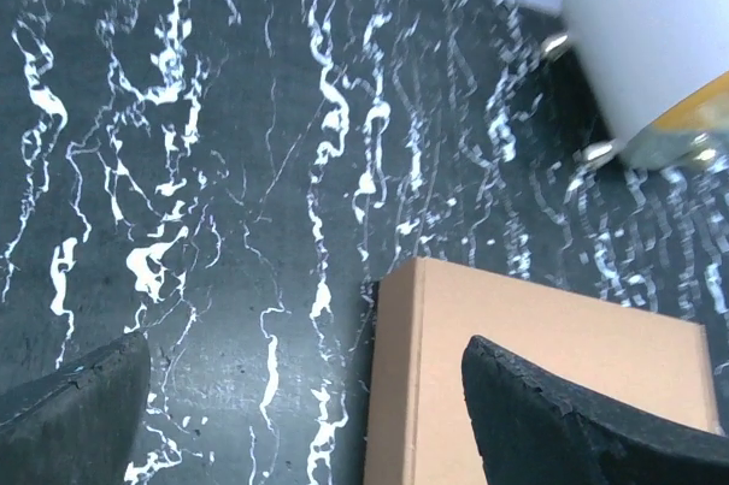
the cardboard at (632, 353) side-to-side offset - 24.1 centimeters to the right
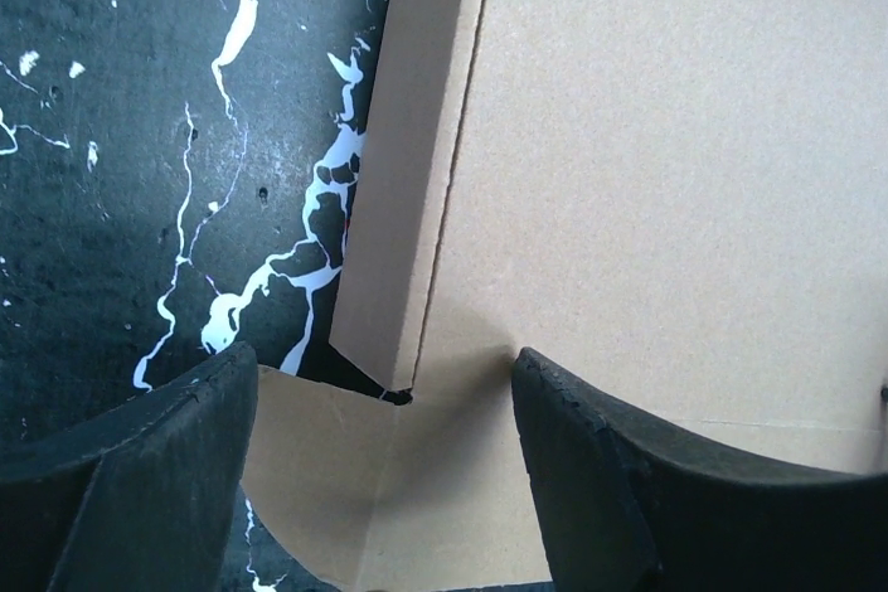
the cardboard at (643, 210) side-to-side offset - 7.7 centimeters to the right
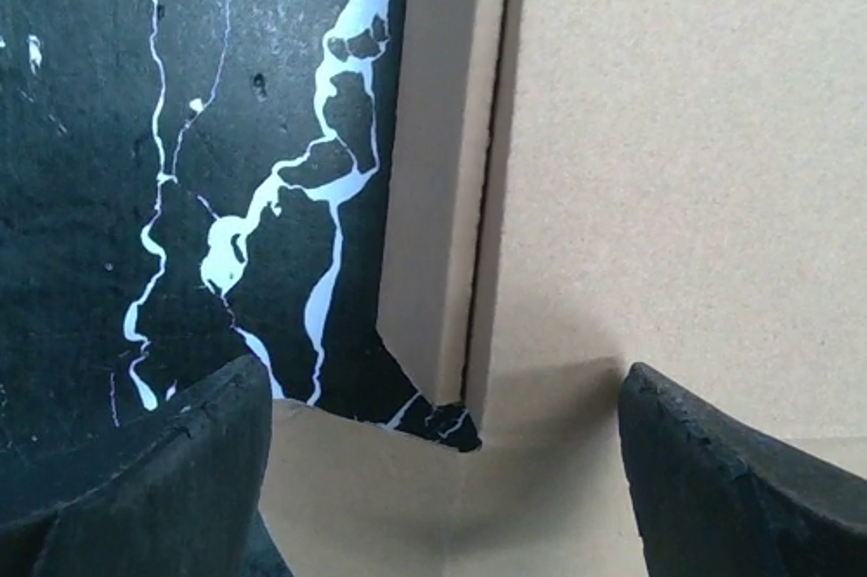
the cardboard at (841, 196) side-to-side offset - 9.1 centimeters to the right
